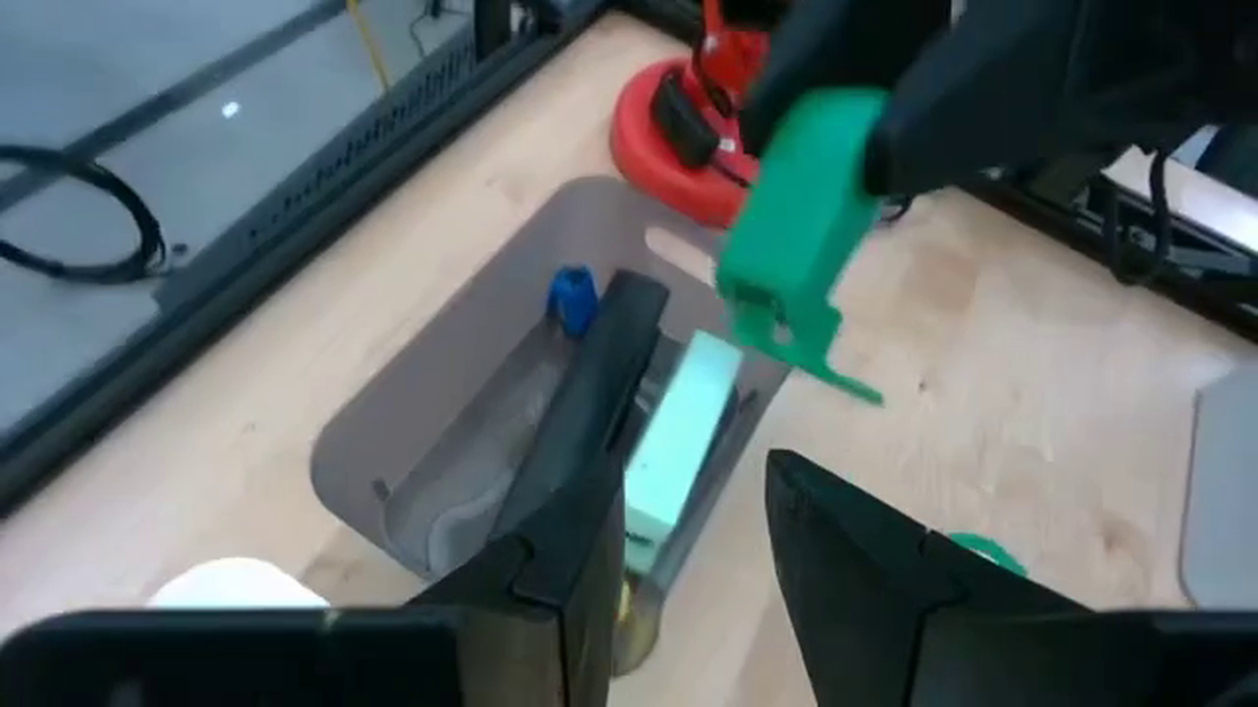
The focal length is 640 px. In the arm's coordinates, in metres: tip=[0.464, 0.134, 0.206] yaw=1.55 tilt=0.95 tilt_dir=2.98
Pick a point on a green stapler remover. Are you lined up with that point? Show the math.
Green stapler remover: pixel (799, 217)
Where the gripper would land if lowered straight down: (566, 656)
Gap right in the image ~ 0.006 m
Gap up in the image ~ 0.024 m
Image right, in the arm's axes = (cos(yaw), sin(yaw)) = (cos(1.55), sin(1.55)) = (0.021, 1.000)
Image up, in the arm's axes = (-sin(yaw), cos(yaw)) = (-1.000, 0.021)
Move = gap right * image right + gap up * image up = 0.006 * (0.021, 1.000) + 0.024 * (-1.000, 0.021) = (-0.024, 0.007) m
New position = tip + move = (0.464, 0.134) + (-0.024, 0.007) = (0.440, 0.141) m
Length of the move = sqrt((-0.024)**2 + 0.007**2) = 0.025 m
Lined up (within 0.02 m)? 0.025 >= 0.02, so no
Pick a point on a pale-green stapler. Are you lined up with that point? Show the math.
Pale-green stapler: pixel (671, 436)
Where the gripper would land if lowered straight down: (566, 656)
Gap right in the image ~ 0.035 m
Gap up in the image ~ 0.081 m
Image right, in the arm's axes = (cos(yaw), sin(yaw)) = (cos(1.55), sin(1.55)) = (0.021, 1.000)
Image up, in the arm's axes = (-sin(yaw), cos(yaw)) = (-1.000, 0.021)
Move = gap right * image right + gap up * image up = 0.035 * (0.021, 1.000) + 0.081 * (-1.000, 0.021) = (-0.080, 0.037) m
New position = tip + move = (0.464, 0.134) + (-0.080, 0.037) = (0.384, 0.171) m
Length of the move = sqrt((-0.080)**2 + 0.037**2) = 0.088 m
Lined up (within 0.02 m)? 0.088 >= 0.02, so no
